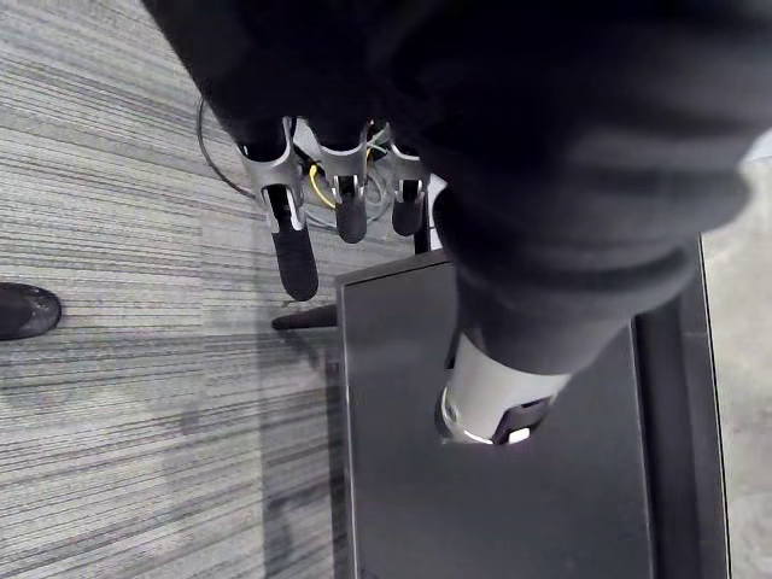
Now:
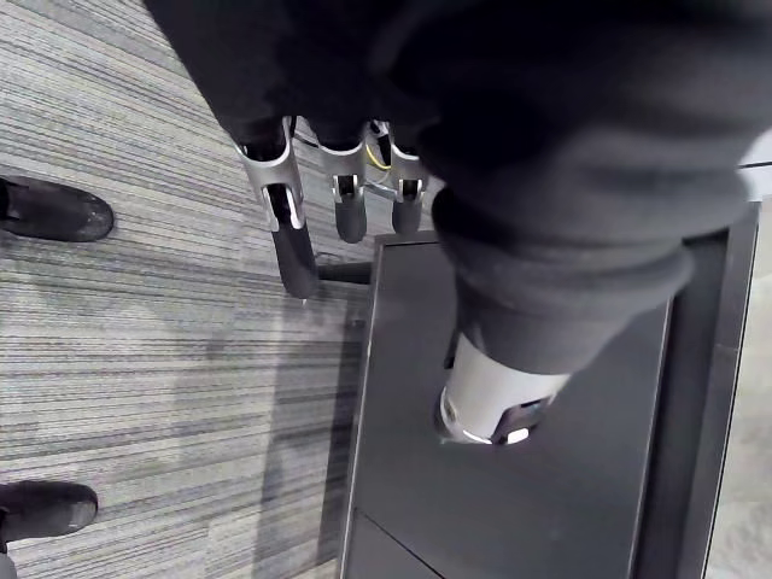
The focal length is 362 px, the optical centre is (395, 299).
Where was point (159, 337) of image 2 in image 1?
[127, 421]
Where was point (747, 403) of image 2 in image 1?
[730, 389]
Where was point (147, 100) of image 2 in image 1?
[83, 183]
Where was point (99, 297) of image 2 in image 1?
[56, 391]
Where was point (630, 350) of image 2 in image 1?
[600, 352]
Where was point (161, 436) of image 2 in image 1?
[143, 528]
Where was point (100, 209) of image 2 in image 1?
[45, 300]
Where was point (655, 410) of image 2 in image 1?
[639, 411]
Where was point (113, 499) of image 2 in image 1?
out of view
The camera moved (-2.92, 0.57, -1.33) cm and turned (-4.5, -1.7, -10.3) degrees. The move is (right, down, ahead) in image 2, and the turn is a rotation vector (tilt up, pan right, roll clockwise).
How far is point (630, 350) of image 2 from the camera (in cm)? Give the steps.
Match in image 1: (600, 352)
Lens distortion: small
With the camera's turn undone = (600, 352) rotated by (4.5, 1.7, 10.3) degrees = (601, 361)
Shift in x = 601 − 630 = -29 px
Pixels from centre = 601 − 395 = 206 px
Depth = (focal length × move right − pixels from centre × move ahead) ÷ shift = (362 × (-2.92) − 206 × (-1.33)) ÷ (-29) = (-1057.04 − (-273.98)) ÷ (-29) = -783.06 ÷ (-29) = 27.0 cm
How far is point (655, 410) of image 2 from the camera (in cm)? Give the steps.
Match in image 1: (639, 411)
Lens distortion: small
With the camera's turn undone = (639, 411) rotated by (4.5, 1.7, 10.3) degrees = (627, 425)
Shift in x = 627 − 655 = -28 px
Pixels from centre = 627 − 395 = 232 px
Depth = (focal length × move right − pixels from centre × move ahead) ÷ shift = (362 × (-2.92) − 232 × (-1.33)) ÷ (-28) = (-1057.04 − (-308.56)) ÷ (-28) = -748.48 ÷ (-28) = 26.7 cm
